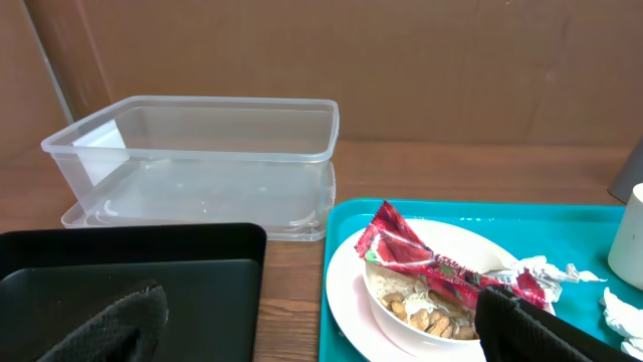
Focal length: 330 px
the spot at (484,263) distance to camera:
31.6 centimeters
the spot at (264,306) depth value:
29.3 centimeters
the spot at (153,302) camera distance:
8.9 centimeters
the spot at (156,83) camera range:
59.5 centimeters
